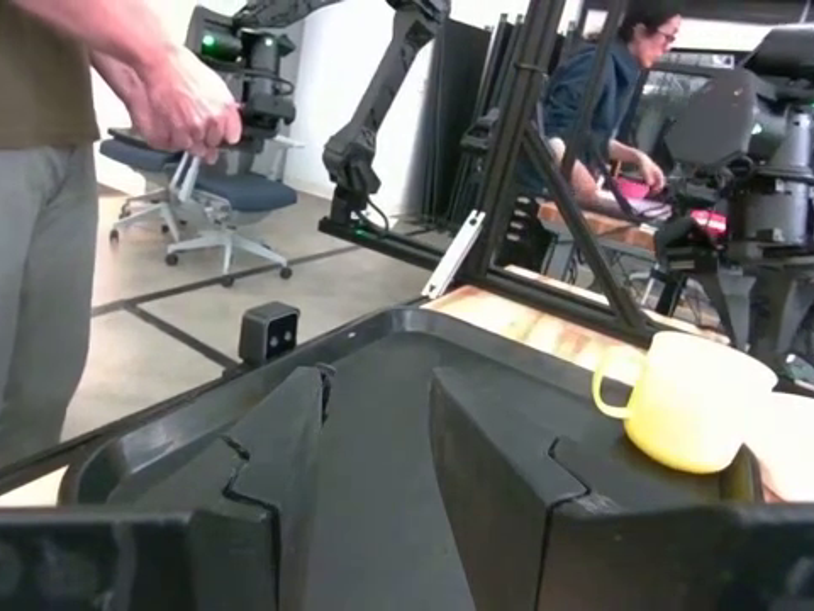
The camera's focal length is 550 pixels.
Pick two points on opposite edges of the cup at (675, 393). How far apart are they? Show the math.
Real size ≈ 10.3 cm
Edges: (643, 451), (706, 340)
Size in pixels = √((706 - 643)² + (451 - 340)²) = 128 px
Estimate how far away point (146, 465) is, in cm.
33.9
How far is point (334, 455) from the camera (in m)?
0.381
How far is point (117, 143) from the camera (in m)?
3.065
